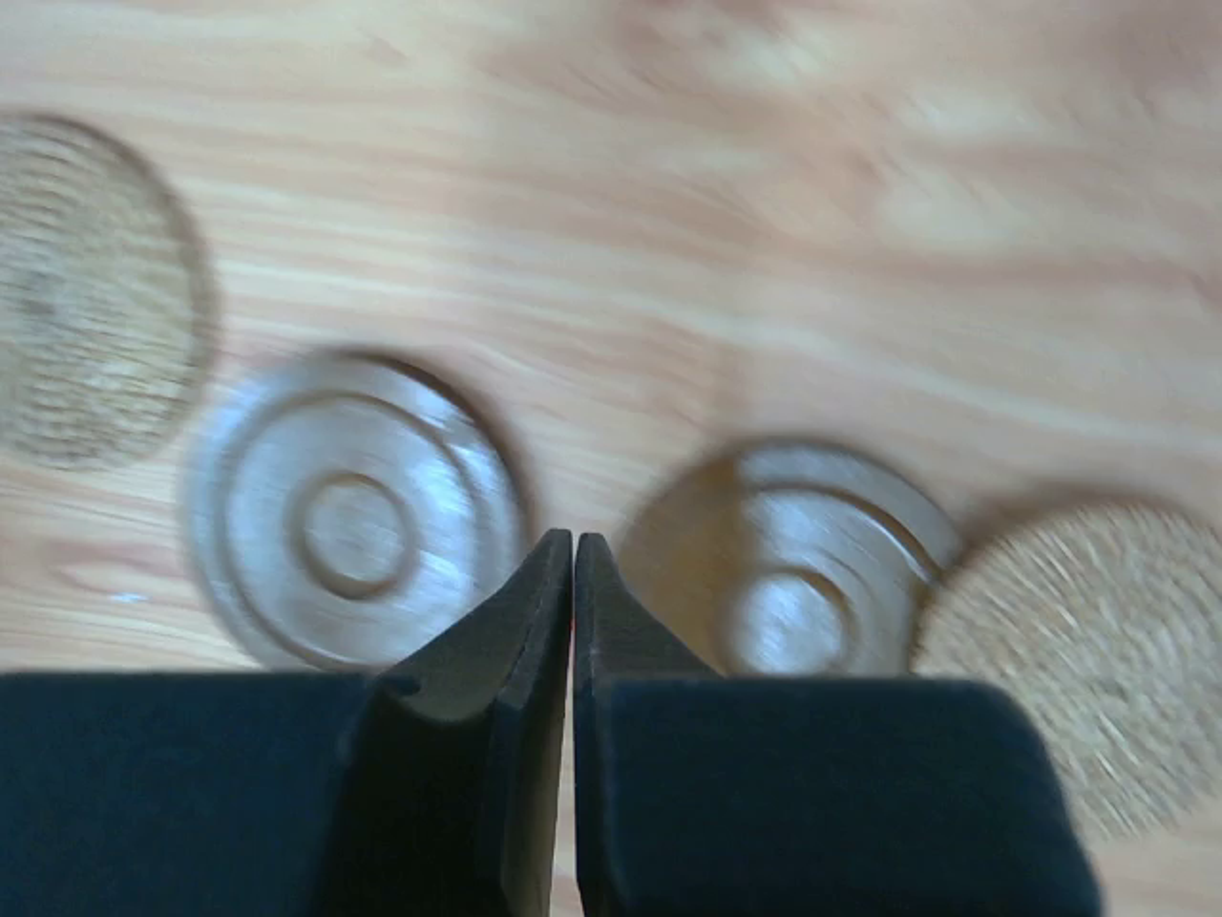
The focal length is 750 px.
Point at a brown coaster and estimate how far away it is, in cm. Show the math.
Location: (787, 558)
Opposite edges: (655, 501), (912, 618)
Apparent span = √((912 − 655)² + (618 − 501)²) = 282 px
True span ≈ 8.0 cm
Distance from the camera = focal length × true span / apparent span = 750 × 8.0 / 282 = 21.3 cm
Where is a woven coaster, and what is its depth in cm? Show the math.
Location: (104, 285)
Opposite edges: (105, 138), (105, 467)
Apparent span = 467 − 138 = 329 px
True span ≈ 10.2 cm
Distance from the camera = focal length × true span / apparent span = 750 × 10.2 / 329 = 23.3 cm
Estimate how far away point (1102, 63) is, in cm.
17.7
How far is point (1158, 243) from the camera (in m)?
0.182
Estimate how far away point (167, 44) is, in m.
0.211
